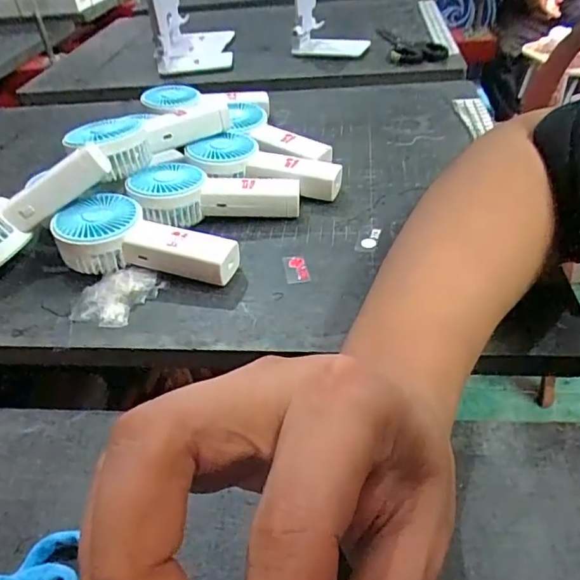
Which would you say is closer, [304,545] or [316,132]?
[304,545]

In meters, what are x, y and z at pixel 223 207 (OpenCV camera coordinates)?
(-0.053, -0.067, 0.406)

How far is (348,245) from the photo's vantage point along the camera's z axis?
381 millimetres

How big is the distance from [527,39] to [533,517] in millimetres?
2174

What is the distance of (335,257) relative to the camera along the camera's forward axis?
372 mm

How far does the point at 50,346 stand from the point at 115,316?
0.145 ft

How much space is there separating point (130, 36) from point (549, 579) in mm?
1008

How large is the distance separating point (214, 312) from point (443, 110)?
371 millimetres

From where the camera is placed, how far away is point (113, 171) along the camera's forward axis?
399 mm

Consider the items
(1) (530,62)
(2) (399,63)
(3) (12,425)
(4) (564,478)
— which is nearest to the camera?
(4) (564,478)

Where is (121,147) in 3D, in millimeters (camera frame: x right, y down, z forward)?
(-132, -111, 394)

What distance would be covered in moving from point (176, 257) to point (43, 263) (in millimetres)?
126

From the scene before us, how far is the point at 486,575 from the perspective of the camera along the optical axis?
0.668 feet

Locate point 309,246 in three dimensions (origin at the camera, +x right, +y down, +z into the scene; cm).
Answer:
(1.5, -3.3, 38.2)

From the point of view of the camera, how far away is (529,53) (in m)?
1.982

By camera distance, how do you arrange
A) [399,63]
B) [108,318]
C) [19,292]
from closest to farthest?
[108,318]
[19,292]
[399,63]

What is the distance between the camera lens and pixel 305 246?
1.257 ft

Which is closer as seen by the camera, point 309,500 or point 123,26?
point 309,500

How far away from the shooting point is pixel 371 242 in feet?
1.243

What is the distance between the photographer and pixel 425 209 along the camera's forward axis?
11.84 inches

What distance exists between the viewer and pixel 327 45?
739 millimetres

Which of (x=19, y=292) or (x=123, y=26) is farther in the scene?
(x=123, y=26)

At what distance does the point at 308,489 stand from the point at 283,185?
0.326 metres
